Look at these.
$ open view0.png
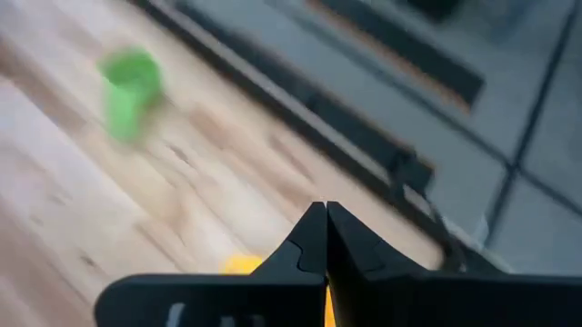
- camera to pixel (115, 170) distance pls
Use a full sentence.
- The distance between the lens and pixel (115, 170) is 374 millimeters.
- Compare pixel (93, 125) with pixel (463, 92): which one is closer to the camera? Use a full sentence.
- In this photo, of pixel (93, 125) and pixel (463, 92), the one closer to the camera is pixel (93, 125).
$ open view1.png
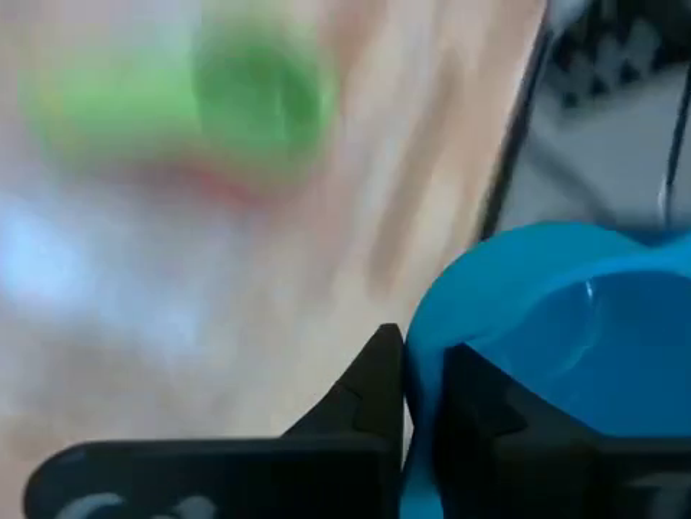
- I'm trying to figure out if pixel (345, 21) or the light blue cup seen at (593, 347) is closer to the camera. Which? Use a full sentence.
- Pixel (345, 21) and the light blue cup seen at (593, 347) differ in depth, and the closer of them is the light blue cup seen at (593, 347).
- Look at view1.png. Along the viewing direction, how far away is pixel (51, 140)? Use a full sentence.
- The distance between the lens and pixel (51, 140) is 246 millimeters.
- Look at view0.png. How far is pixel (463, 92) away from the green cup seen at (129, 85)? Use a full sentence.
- The distance of pixel (463, 92) from the green cup seen at (129, 85) is about 2004 millimeters.
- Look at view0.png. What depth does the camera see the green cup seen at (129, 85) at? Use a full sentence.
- The z-distance from the camera to the green cup seen at (129, 85) is 414 millimeters.
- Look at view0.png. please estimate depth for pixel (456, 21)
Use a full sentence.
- The camera depth at pixel (456, 21) is 2146 millimeters.
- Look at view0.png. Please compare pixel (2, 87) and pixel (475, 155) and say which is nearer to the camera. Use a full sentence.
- Measured from the camera, the closer of pixel (2, 87) and pixel (475, 155) is pixel (2, 87).
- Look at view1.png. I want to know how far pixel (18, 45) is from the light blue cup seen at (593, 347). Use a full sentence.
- Taking depth into account, pixel (18, 45) and the light blue cup seen at (593, 347) are 293 millimeters apart.
